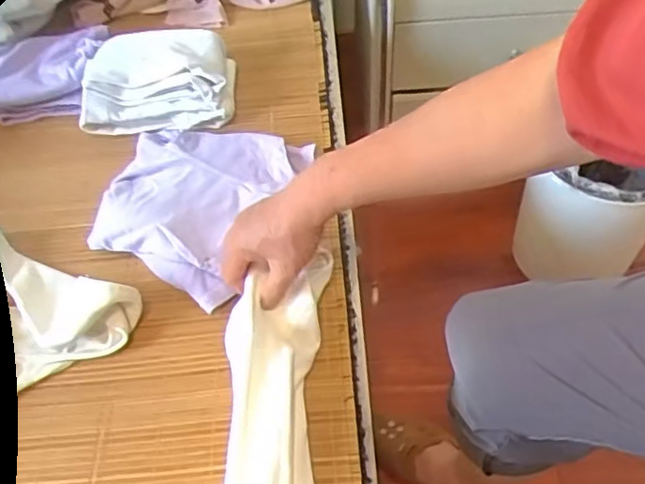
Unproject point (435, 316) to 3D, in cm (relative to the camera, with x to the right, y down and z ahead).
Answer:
(20.0, 13.2, 111.0)

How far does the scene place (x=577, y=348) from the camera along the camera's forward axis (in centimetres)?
50.0

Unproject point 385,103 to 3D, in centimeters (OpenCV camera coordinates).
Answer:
(11.2, -24.6, 111.5)

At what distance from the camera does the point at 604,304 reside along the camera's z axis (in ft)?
1.65

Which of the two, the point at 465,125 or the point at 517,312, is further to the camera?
the point at 517,312

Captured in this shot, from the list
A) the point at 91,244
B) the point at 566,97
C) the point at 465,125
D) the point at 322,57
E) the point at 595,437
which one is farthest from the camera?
the point at 322,57

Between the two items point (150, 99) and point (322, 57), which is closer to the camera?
point (150, 99)

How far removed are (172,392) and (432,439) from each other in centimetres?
45.4

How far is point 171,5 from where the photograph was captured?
0.98 m

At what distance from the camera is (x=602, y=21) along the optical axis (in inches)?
13.38

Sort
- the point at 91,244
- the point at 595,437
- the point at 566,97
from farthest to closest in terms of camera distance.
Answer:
the point at 91,244, the point at 595,437, the point at 566,97

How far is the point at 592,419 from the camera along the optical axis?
1.671 feet

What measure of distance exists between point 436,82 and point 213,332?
68.9cm

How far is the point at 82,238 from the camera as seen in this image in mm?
695

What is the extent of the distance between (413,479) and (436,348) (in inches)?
9.45

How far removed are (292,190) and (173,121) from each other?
360 mm

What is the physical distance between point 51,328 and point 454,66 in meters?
0.79

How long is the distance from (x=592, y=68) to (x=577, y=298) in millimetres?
239

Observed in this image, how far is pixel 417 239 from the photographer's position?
115.2 centimetres

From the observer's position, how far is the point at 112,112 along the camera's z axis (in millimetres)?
775

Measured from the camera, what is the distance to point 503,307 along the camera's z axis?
1.806 feet

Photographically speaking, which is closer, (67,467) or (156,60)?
(67,467)

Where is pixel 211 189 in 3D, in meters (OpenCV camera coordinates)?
(-0.123, -0.059, 0.693)
